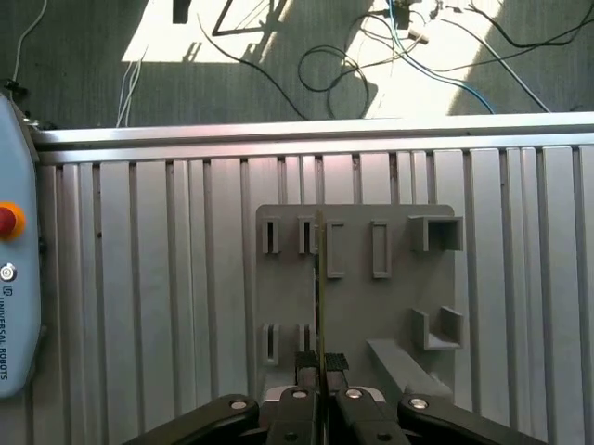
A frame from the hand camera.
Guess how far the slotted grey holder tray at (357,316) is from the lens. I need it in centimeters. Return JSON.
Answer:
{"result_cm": 38.1}
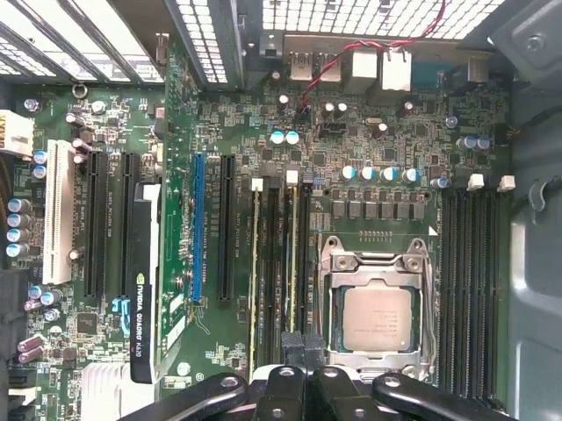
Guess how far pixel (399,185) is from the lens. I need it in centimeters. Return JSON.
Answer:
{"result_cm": 22.7}
